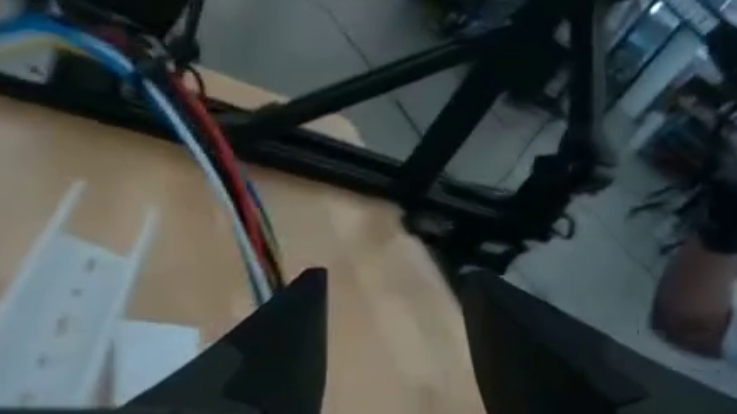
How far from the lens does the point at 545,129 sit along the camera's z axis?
4297 millimetres

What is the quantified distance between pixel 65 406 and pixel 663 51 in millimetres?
5149

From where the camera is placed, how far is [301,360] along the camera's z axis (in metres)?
0.08

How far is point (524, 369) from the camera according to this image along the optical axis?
7.7 centimetres

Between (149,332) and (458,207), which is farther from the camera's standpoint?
(458,207)

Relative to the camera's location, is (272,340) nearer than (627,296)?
Yes

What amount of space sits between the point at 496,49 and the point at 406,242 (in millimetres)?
224

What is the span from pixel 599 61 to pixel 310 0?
362.6 cm

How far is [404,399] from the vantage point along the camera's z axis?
16.09 inches

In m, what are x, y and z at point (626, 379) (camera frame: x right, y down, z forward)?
(0.029, 0.020, 0.064)

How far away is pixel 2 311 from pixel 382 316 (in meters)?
0.28

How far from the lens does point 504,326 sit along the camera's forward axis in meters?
0.08

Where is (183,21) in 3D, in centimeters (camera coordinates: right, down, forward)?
(-15.9, -16.0, 45.8)

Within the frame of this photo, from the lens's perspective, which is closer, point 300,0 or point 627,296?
point 627,296

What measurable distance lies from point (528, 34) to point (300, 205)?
29.2 cm

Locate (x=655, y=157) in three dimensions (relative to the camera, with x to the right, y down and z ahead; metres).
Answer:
(2.472, -0.426, 4.802)

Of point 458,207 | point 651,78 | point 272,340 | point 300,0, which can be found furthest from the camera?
point 651,78

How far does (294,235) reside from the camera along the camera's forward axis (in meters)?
0.49

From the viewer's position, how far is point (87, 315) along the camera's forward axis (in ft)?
1.00

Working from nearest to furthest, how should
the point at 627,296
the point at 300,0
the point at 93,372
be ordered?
the point at 93,372 < the point at 627,296 < the point at 300,0

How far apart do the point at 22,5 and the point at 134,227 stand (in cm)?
27.1

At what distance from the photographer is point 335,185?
0.60 metres

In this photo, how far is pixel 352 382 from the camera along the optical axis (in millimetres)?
391
